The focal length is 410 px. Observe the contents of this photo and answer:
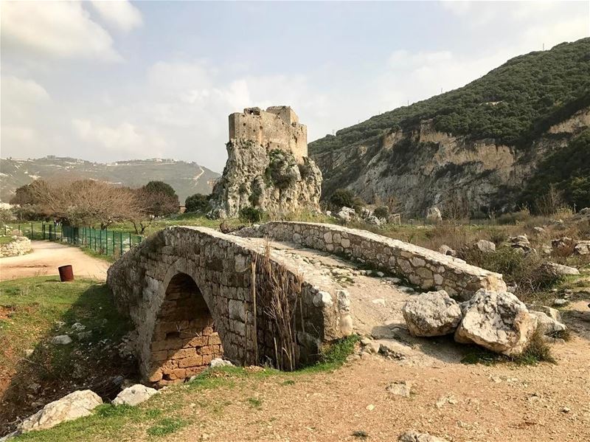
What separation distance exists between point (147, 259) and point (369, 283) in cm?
681

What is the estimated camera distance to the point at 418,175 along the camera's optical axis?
193ft

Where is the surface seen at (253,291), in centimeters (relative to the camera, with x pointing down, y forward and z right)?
(108, 625, -64)

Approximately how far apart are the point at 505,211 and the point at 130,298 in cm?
4333

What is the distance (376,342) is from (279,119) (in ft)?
155

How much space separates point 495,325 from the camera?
4.82 meters

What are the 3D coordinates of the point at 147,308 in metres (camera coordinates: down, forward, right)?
(2.40, 11.20, -4.04)

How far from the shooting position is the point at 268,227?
38.3 feet

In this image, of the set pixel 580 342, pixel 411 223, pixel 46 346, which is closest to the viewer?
pixel 580 342

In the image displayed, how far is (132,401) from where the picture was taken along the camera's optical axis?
4.62 meters

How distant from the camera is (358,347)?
5066 millimetres

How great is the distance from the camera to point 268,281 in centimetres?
607

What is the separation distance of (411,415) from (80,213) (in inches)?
1279

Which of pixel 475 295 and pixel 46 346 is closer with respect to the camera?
pixel 475 295

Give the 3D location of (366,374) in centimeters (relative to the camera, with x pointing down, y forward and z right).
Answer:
(169, 451, 79)

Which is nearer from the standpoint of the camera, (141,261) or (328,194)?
(141,261)

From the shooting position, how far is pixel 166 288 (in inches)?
397

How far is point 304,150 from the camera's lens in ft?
179

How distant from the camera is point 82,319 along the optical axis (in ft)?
40.3

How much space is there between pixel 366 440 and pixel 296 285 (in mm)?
2523

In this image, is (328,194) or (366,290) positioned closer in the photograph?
(366,290)

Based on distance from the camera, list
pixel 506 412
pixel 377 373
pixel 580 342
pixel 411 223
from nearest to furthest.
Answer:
1. pixel 506 412
2. pixel 377 373
3. pixel 580 342
4. pixel 411 223

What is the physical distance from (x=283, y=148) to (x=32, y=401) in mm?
43905
